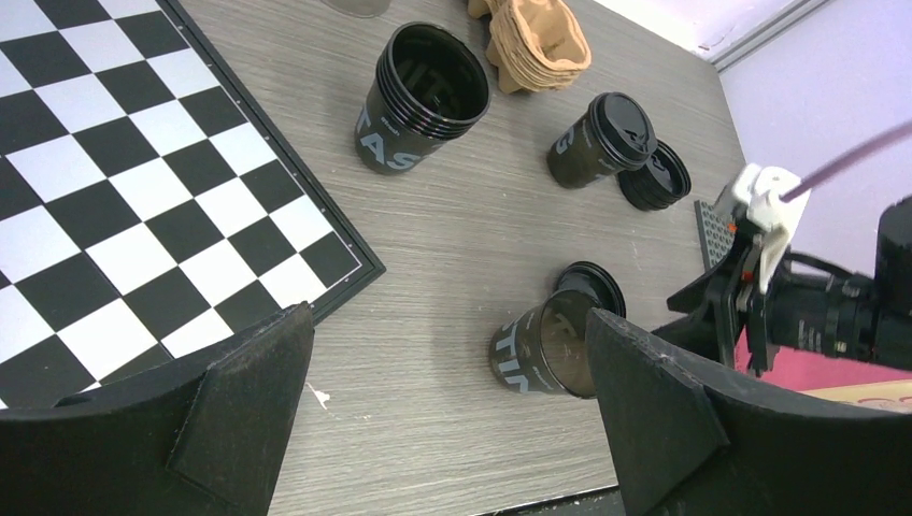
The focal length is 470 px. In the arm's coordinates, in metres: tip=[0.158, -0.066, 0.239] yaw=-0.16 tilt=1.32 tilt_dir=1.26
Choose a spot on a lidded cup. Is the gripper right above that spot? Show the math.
Lidded cup: pixel (602, 141)
Going straight down, the gripper lands at: (288, 394)
Gap right in the image ≈ 0.256 m
Gap up in the image ≈ 0.256 m
Image right, in the arm's axes = (cos(yaw), sin(yaw)) = (cos(-0.16), sin(-0.16)) = (0.987, -0.159)
Image up, in the arm's axes = (-sin(yaw), cos(yaw)) = (0.159, 0.987)
Move = gap right · image right + gap up · image up = 0.256 · (0.987, -0.159) + 0.256 · (0.159, 0.987) = (0.293, 0.212) m
Goal = tip + move = (0.158, -0.066) + (0.293, 0.212) = (0.451, 0.146) m
Distance to move = √(0.293² + 0.212²) = 0.362 m
Lined up (within 0.02 m)? 0.362 ≥ 0.02, so no
